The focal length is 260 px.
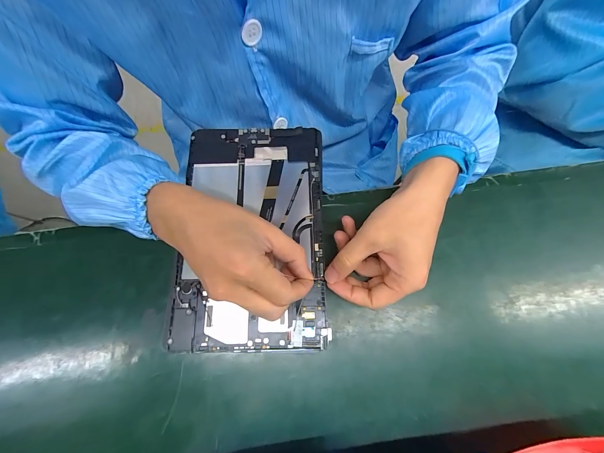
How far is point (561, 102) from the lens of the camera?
349 mm

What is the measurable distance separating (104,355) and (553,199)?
0.522 m

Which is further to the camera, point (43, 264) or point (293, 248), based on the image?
point (43, 264)

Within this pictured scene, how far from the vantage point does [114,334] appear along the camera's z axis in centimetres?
27.3

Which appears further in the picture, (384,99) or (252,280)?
(384,99)

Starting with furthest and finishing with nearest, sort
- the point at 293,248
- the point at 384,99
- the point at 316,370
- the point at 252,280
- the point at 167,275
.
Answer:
the point at 384,99
the point at 167,275
the point at 316,370
the point at 293,248
the point at 252,280

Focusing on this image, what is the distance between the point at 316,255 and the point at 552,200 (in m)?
0.288

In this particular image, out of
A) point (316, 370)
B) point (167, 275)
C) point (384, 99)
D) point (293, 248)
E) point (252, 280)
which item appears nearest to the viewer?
point (252, 280)

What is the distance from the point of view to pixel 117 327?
27.6cm

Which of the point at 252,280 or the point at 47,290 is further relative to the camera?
the point at 47,290

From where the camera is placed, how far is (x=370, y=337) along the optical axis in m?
0.268

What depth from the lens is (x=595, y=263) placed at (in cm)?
28.4

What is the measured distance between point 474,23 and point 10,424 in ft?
2.001

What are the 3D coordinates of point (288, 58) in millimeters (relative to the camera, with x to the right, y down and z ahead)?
(-13, -162, 252)

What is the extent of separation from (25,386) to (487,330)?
468 mm

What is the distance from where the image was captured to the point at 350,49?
26.5 centimetres

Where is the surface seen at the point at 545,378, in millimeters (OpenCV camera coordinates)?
(235, 147, 253)

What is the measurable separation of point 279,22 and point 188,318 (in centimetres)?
27.9

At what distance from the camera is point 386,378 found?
0.851 ft

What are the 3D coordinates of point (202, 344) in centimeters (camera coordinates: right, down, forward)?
(-9.4, 11.1, 24.5)

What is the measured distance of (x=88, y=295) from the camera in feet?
0.952

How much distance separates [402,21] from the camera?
24.4 centimetres

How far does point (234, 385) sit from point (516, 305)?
0.987 ft
